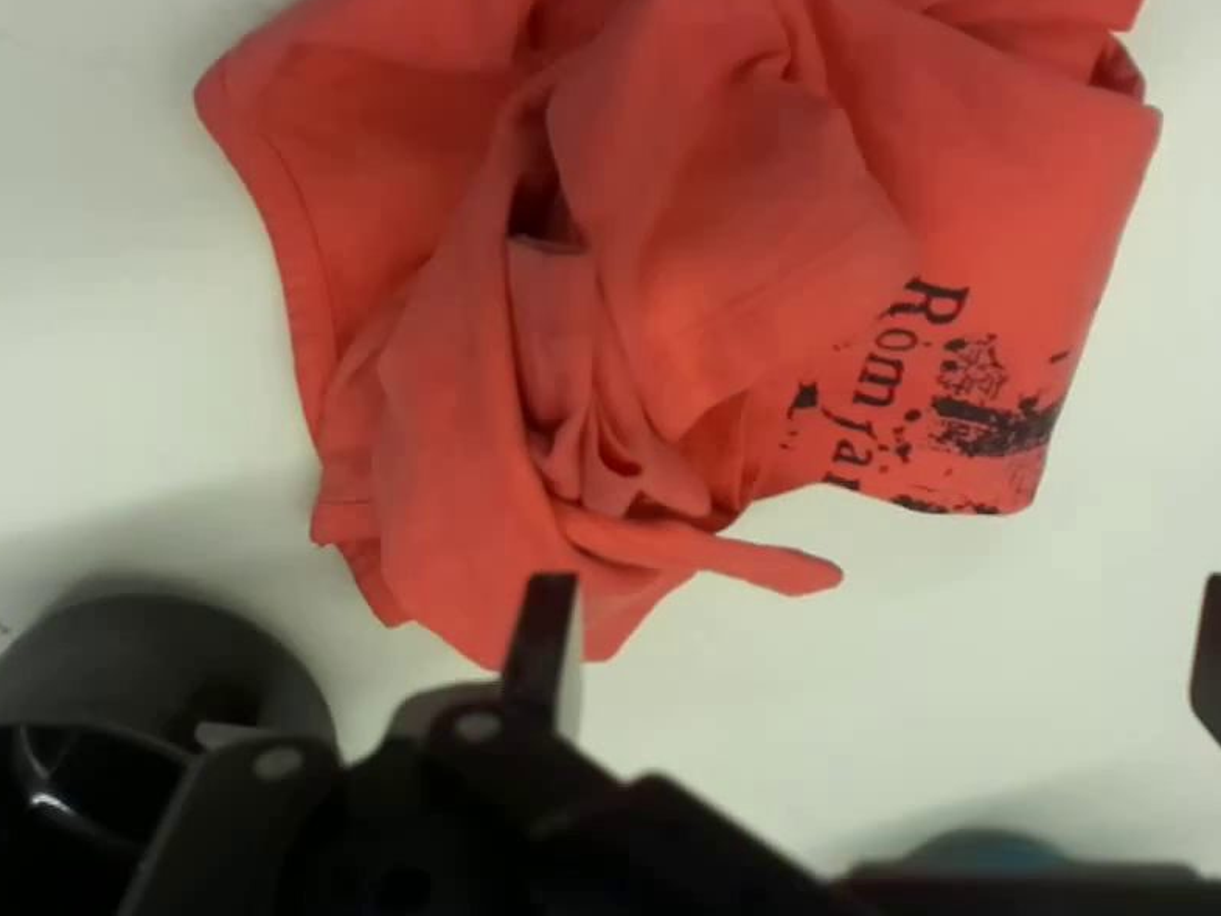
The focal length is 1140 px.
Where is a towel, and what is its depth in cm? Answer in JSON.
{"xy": [692, 163], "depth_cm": 26.0}
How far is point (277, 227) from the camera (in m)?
0.306
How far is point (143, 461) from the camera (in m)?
0.332
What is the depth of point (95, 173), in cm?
30.2
